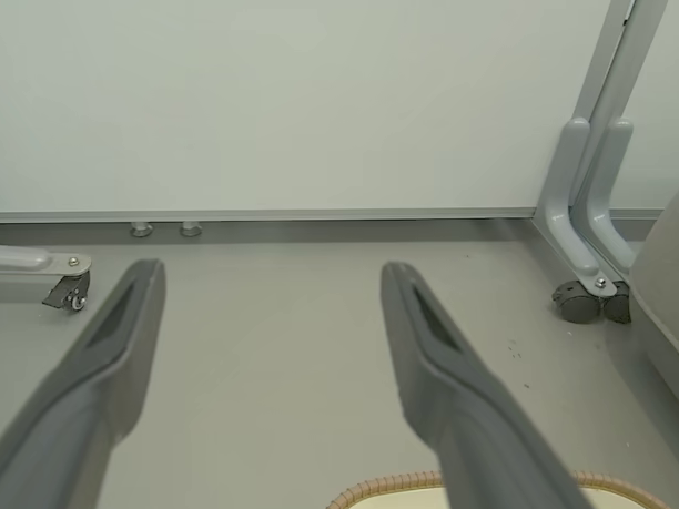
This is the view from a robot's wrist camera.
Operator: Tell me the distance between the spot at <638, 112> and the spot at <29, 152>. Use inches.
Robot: 36.0 in.
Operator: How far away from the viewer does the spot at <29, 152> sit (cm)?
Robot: 74.6 cm.
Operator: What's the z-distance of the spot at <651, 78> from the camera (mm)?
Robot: 848 mm.
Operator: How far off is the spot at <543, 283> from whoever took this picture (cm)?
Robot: 91.9 cm.
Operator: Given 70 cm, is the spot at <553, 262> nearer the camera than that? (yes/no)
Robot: No.
